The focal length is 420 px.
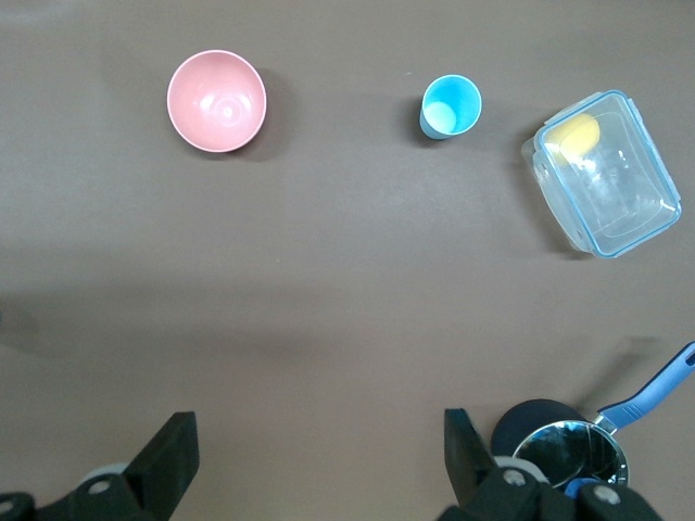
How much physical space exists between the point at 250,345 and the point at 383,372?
211mm

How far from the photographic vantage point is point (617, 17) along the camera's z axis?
60.2cm

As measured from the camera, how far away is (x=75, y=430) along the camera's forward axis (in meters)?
0.659

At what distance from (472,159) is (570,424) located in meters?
0.401

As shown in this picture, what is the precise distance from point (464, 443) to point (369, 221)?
0.519 m

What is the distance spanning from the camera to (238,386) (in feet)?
2.144

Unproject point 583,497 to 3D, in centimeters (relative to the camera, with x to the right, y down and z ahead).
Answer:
(5.3, 5.4, 9.5)

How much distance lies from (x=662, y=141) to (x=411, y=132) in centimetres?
37.6

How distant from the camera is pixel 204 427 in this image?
2.164ft

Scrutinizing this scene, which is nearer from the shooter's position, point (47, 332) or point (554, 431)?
point (554, 431)

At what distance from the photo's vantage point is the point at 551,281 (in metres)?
0.640

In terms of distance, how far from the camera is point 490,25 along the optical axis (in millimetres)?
603

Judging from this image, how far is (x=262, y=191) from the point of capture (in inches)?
24.55

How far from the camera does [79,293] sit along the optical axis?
63.7 cm

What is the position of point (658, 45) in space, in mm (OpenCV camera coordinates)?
(448, -316, 606)

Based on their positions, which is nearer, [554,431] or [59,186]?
[554,431]

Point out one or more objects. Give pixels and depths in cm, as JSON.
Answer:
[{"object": "pot", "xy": [573, 450], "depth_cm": 59.0}]
